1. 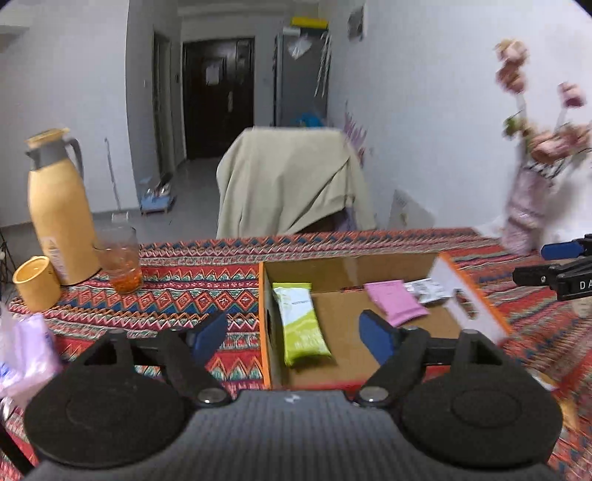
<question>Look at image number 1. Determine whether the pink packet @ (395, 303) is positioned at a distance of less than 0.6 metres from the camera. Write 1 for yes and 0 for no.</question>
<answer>1</answer>
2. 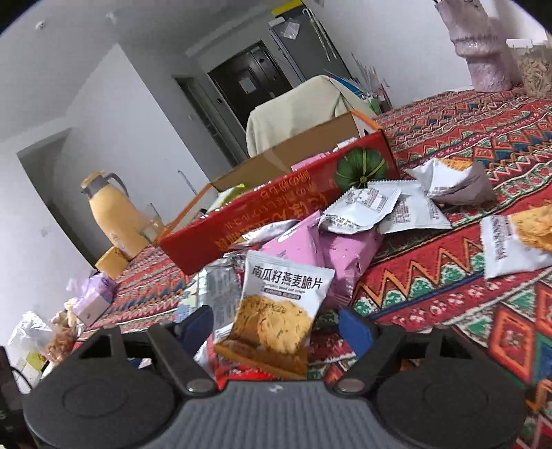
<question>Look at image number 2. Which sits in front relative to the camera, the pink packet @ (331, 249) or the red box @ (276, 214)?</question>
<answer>pink packet</answer>
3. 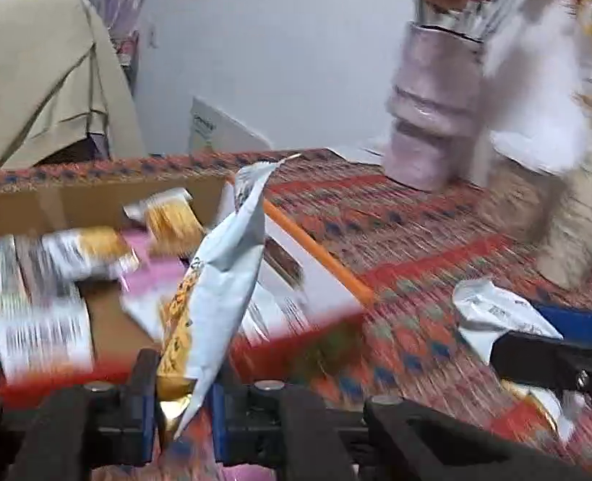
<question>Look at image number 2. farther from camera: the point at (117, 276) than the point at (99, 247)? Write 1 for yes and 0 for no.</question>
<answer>0</answer>
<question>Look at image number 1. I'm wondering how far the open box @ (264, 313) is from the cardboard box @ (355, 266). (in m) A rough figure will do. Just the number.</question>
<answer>0.19</answer>
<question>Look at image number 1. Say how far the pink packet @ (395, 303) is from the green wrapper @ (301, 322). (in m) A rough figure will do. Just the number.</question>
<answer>0.16</answer>
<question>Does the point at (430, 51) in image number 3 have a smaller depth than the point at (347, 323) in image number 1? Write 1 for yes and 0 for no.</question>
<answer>0</answer>
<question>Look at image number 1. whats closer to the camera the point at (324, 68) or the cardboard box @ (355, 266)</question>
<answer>cardboard box @ (355, 266)</answer>
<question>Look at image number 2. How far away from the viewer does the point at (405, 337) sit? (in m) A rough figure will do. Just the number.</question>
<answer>0.08</answer>
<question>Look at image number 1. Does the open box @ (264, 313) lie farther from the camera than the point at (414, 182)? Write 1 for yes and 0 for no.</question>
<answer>0</answer>
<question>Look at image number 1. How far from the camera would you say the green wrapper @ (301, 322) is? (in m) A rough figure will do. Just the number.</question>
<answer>0.34</answer>
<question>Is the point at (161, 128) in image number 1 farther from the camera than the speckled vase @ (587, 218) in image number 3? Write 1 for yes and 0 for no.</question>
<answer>1</answer>
